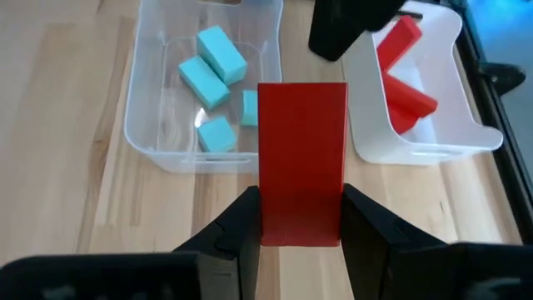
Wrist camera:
### How wide does the hand have to open to take the red bar block?
around 30 mm

### What is the true length of the red bar block, not its size in pixels?
around 58 mm

